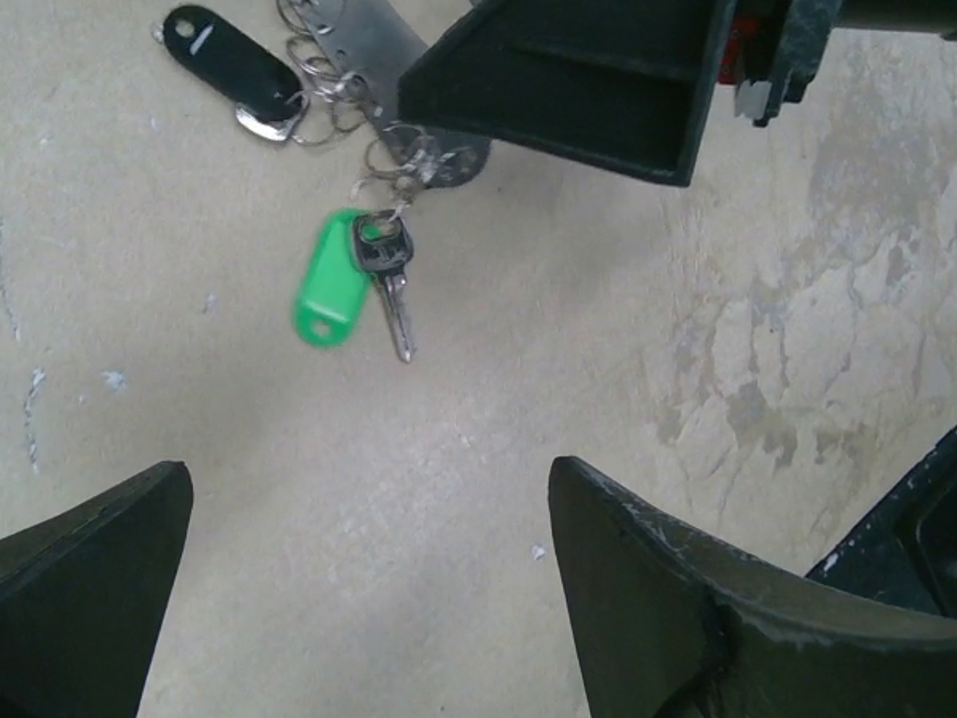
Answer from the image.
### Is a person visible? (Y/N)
N

